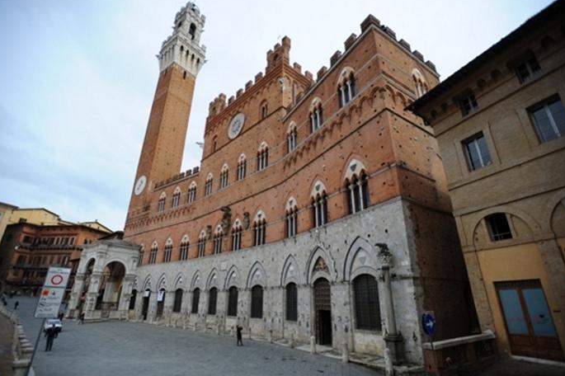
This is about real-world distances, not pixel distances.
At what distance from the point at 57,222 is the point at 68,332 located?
55.6 m

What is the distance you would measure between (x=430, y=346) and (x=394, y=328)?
66.6 inches

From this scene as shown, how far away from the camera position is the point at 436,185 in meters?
12.7

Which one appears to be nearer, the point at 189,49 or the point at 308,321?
the point at 308,321

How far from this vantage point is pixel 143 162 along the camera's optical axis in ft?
126

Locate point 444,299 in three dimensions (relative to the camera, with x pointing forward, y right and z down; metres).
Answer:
(10.34, 6.05, 4.16)

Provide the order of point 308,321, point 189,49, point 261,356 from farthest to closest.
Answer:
point 189,49 > point 308,321 > point 261,356

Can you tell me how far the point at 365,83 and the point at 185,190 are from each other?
23.3m

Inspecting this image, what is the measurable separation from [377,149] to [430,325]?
7.06 meters

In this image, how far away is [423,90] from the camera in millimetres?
15051

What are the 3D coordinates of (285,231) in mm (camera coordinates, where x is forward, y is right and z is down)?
(17694, 218, 2729)

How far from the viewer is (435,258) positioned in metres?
10.8

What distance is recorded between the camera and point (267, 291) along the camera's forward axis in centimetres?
1742

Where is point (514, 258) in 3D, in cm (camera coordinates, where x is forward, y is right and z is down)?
(819, 685, 208)

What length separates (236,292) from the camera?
20.3m

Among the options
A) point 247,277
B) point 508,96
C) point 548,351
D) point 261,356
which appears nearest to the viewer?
point 548,351

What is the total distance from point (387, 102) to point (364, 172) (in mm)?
3218

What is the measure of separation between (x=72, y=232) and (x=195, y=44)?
136 feet

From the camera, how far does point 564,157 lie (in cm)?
746

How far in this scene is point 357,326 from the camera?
11.6m

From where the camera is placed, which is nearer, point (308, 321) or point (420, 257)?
point (420, 257)

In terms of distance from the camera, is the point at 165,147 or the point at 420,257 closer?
the point at 420,257

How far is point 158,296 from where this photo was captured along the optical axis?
90.8 ft
